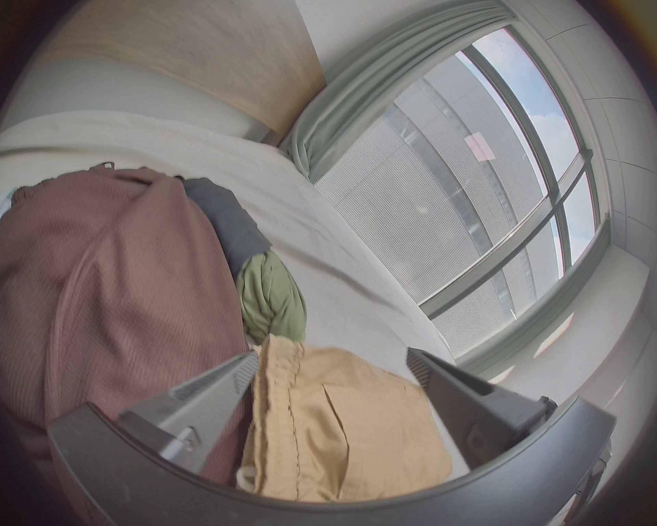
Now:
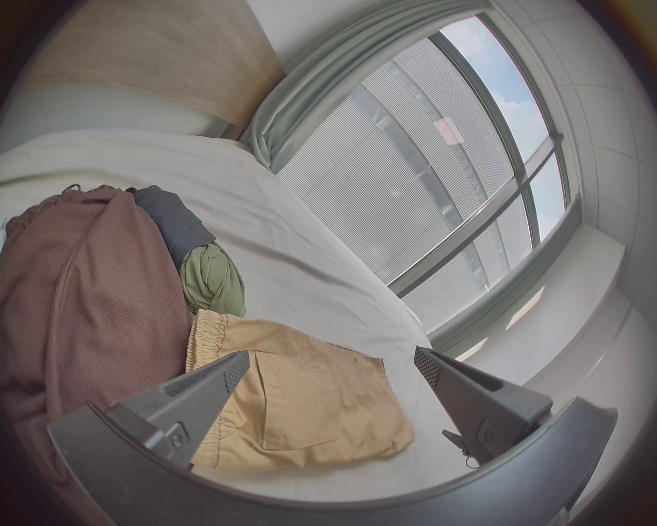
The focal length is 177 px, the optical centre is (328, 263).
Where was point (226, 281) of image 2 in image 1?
[290, 299]
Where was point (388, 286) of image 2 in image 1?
[420, 307]
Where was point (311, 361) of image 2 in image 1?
[373, 392]
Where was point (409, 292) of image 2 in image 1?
[439, 316]
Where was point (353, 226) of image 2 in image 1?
[388, 242]
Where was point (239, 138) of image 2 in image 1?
[279, 145]
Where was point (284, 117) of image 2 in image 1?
[326, 128]
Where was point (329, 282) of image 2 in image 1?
[373, 301]
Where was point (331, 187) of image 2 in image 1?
[368, 201]
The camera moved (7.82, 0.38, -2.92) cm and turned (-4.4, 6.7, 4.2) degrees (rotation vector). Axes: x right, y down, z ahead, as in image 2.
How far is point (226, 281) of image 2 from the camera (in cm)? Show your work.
Match in image 1: (290, 299)
Lens distortion: too large to triangulate
Depth ≈ 22.9 cm
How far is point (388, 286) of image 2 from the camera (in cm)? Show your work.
Match in image 1: (420, 307)
Lens distortion: too large to triangulate
Depth ≈ 151.8 cm
